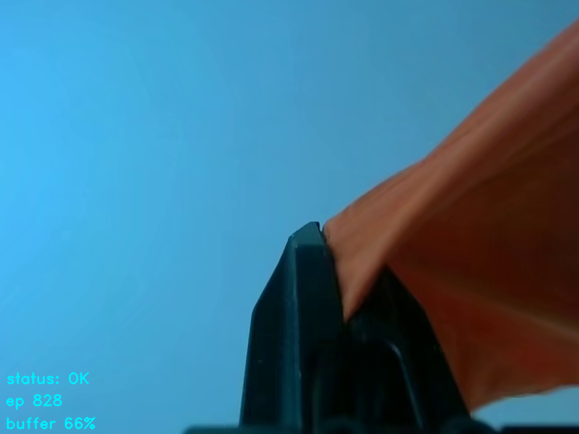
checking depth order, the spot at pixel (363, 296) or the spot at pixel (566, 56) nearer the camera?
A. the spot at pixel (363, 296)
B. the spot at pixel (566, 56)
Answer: A
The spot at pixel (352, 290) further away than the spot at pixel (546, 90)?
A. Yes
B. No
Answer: B
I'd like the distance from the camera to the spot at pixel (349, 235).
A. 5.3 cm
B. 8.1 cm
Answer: B
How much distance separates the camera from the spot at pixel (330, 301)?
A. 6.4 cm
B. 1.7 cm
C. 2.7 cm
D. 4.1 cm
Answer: A
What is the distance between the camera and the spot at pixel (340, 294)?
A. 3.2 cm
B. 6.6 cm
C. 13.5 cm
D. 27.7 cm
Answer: B
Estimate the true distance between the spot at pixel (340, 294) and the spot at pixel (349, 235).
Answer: 1.8 cm
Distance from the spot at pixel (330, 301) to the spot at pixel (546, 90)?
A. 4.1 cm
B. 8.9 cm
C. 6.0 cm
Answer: B
